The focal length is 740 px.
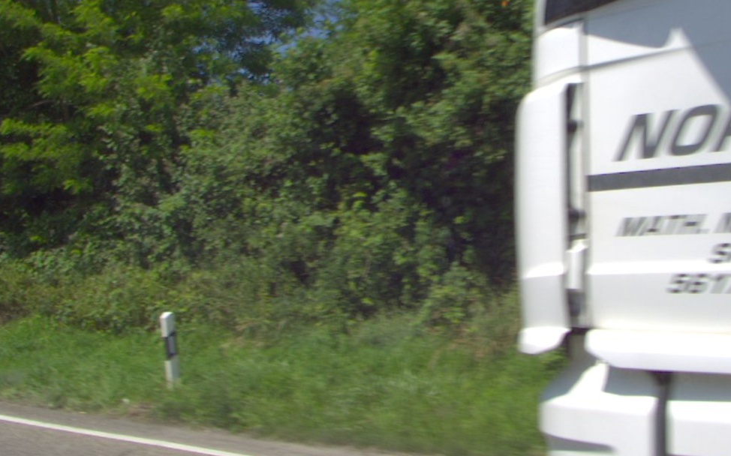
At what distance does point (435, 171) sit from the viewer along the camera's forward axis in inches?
395

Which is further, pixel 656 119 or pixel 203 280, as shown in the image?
pixel 203 280

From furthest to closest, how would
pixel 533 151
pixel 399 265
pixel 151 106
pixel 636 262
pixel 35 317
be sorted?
pixel 151 106 > pixel 35 317 > pixel 399 265 > pixel 533 151 > pixel 636 262

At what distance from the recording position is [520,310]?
8664 millimetres

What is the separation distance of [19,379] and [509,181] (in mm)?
6619

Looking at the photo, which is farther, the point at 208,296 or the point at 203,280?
the point at 203,280

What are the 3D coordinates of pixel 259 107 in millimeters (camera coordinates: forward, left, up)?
(13240, 1868, 2049)

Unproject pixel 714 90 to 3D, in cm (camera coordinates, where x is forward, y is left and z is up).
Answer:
(123, -59, 22)

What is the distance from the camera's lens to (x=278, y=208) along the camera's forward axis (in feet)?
39.9

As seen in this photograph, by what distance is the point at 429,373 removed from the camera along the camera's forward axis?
776 centimetres

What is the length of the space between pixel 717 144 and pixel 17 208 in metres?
17.0

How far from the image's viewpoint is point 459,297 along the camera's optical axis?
934 cm

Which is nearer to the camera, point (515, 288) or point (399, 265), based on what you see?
point (515, 288)

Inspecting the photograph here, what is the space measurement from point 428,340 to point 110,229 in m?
8.20

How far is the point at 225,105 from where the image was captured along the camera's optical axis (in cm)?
1444

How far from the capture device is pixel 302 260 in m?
11.4

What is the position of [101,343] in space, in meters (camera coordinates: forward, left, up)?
(11.29, 4.02, -1.71)

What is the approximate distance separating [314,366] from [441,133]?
311 cm

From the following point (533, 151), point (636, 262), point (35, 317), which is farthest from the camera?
point (35, 317)

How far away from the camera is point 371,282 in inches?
411

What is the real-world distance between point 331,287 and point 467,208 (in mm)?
2218

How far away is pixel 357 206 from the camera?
10816 mm

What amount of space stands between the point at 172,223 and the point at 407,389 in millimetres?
6991
